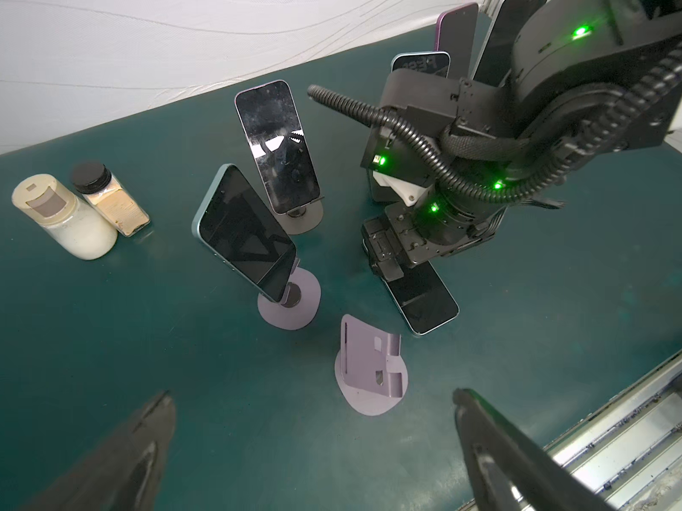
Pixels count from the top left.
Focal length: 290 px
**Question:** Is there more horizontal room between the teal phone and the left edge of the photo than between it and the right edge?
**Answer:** No

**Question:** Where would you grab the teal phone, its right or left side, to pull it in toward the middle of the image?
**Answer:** Right

